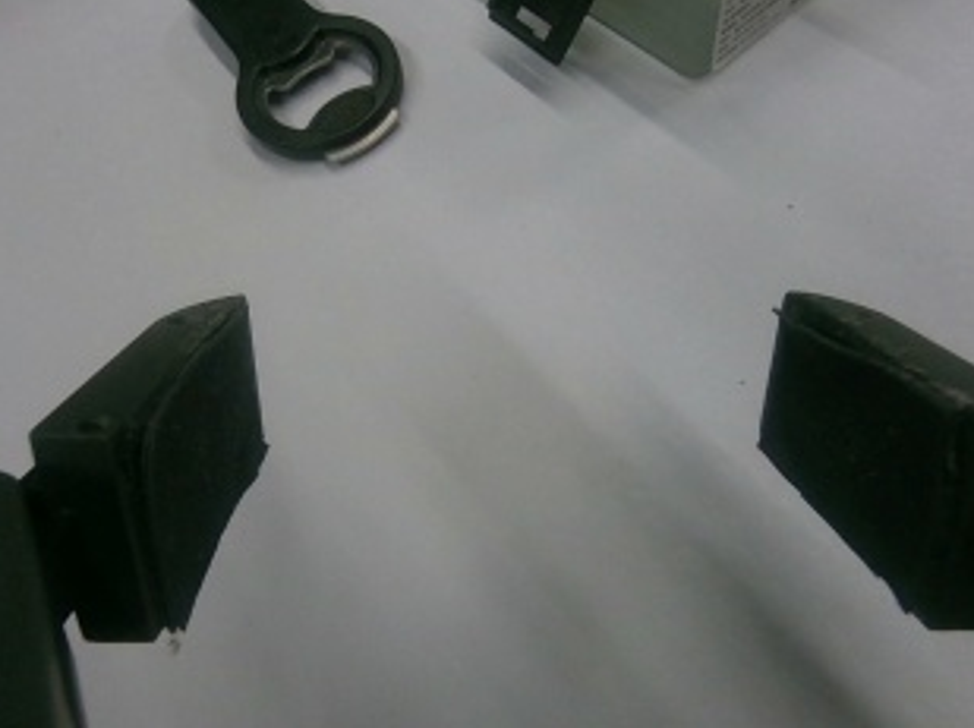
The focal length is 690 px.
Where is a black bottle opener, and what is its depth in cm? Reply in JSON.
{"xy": [285, 39], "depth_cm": 19.0}
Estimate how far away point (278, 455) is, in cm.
13.9
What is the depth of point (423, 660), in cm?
11.5
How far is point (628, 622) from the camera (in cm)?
11.6
